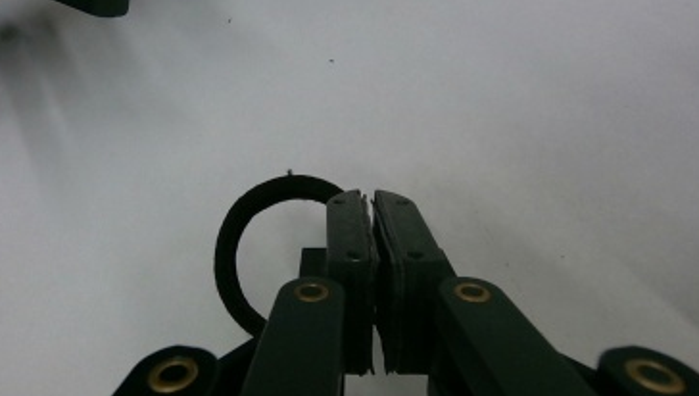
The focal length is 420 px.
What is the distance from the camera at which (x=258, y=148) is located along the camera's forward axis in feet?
0.54

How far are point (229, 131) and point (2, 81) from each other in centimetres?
15.3

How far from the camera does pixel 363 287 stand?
0.245 ft

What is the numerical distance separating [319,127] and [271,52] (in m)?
0.05

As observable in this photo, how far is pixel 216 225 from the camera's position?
0.497 ft

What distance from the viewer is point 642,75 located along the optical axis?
14.9 centimetres

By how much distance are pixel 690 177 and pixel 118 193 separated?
20.2cm

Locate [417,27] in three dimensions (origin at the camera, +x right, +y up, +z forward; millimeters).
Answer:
(29, 73, 180)

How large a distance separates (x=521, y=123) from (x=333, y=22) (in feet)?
0.32

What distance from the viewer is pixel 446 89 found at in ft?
0.53

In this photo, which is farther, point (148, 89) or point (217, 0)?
point (217, 0)

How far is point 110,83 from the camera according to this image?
20.2 centimetres

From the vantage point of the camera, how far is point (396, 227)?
86mm

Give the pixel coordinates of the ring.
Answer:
(242, 223)

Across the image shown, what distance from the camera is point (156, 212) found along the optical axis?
159 millimetres

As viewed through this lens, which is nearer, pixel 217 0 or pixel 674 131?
pixel 674 131

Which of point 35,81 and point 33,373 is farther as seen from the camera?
point 35,81

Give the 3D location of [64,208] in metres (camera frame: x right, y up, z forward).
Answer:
(-0.120, -0.004, 0.169)
